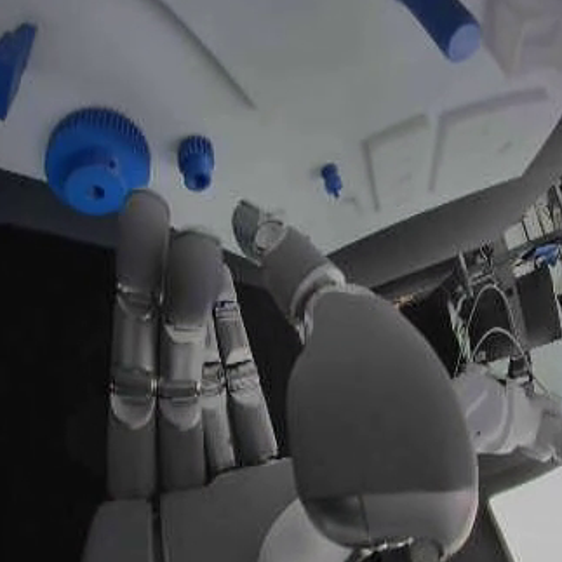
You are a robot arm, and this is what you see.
[request] Locate a blue gear with one point.
[reply] (94, 159)
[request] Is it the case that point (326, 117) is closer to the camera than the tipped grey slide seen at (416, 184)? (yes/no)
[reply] I don't see the tipped grey slide anywhere in the frame.
[request] Is the small blue knob seen at (195, 162) less than 7 cm away from where the picture was taken? (yes/no)
[reply] no
